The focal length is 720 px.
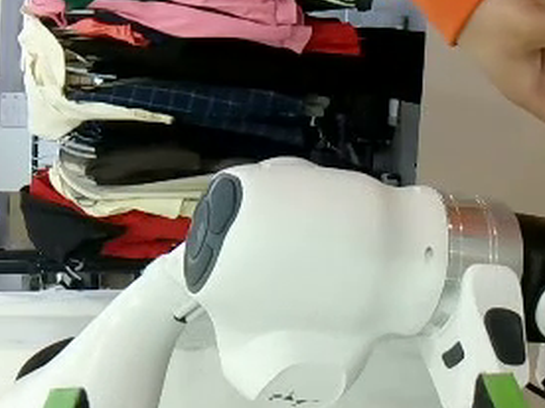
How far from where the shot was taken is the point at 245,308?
37.1 centimetres

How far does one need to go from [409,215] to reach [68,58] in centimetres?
162.5

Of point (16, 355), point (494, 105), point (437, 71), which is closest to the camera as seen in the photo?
point (494, 105)

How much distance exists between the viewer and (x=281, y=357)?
38.8 centimetres

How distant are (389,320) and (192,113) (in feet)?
5.078

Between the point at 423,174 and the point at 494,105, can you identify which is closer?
the point at 494,105

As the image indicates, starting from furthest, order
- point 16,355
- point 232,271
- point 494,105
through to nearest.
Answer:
point 16,355 → point 494,105 → point 232,271

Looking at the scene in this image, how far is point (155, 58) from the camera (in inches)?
72.32

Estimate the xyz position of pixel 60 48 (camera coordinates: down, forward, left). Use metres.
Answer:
(-0.406, 1.790, 0.555)

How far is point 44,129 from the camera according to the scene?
1867 mm

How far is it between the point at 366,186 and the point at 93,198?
5.166 ft

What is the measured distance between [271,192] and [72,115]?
157.3 centimetres

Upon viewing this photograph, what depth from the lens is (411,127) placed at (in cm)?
319.4

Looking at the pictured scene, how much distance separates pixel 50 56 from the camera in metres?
1.800

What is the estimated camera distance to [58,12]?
5.960ft

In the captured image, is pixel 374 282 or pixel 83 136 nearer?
pixel 374 282

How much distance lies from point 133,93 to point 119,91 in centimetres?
3.8

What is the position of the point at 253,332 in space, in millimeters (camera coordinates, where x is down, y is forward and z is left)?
(70, 386, 10)

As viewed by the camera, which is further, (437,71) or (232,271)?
(437,71)

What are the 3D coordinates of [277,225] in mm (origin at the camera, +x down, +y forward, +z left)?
(11, 354, -2)

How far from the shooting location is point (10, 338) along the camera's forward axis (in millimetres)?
1850

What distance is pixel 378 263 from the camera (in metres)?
0.364

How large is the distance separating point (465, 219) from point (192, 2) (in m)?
1.503
